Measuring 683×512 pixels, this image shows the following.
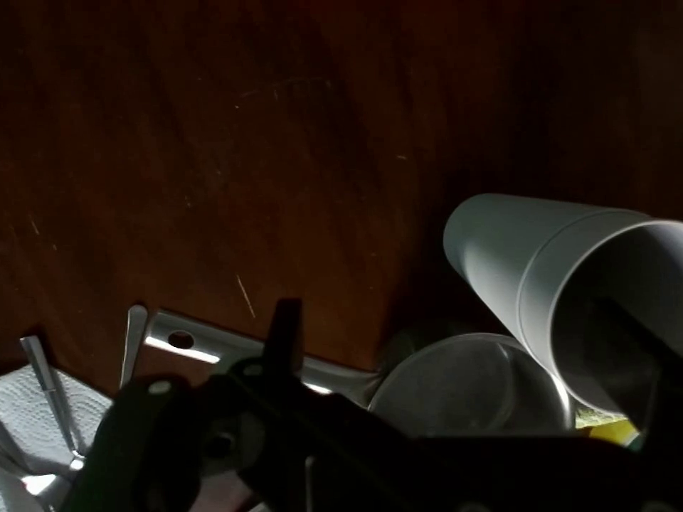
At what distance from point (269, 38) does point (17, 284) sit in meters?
0.262

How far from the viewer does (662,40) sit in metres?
0.401

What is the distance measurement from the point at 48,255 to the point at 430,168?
29.6 centimetres

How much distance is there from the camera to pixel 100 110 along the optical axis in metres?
0.373

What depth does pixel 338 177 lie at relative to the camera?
1.312ft

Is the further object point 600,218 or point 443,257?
point 443,257

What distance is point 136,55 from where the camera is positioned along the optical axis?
1.203 ft

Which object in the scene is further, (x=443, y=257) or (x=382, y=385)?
(x=443, y=257)

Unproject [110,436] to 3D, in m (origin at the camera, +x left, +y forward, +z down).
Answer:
(0.041, 0.094, 0.032)

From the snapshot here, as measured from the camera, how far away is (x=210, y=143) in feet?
1.262

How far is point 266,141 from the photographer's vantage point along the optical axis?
38.8 centimetres

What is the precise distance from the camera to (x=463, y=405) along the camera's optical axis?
0.445 m

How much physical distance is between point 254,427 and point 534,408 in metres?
0.358

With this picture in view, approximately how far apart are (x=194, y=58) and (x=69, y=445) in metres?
0.319

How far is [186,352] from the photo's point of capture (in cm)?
30.8

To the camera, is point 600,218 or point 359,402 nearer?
point 600,218

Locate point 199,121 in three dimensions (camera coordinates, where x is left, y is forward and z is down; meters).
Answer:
(0.103, 0.381, -0.097)

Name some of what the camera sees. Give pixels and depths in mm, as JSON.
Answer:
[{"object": "paper towel", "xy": [25, 412], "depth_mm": 412}]
